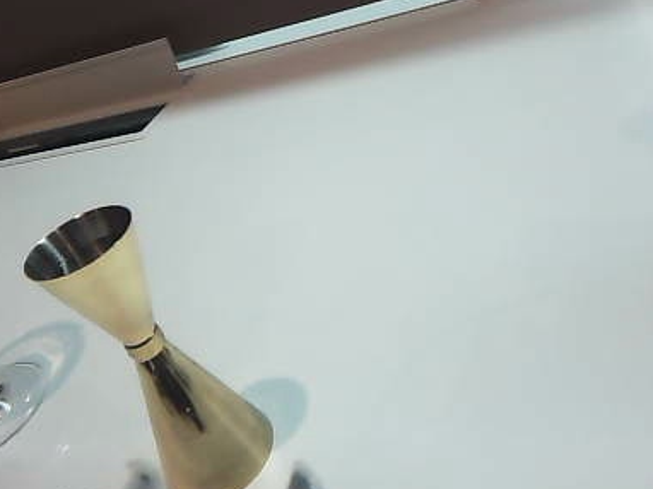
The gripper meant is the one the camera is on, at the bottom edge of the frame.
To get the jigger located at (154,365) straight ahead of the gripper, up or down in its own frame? Down
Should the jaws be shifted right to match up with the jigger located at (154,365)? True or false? False
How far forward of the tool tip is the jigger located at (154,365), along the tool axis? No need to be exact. About 0.17 m
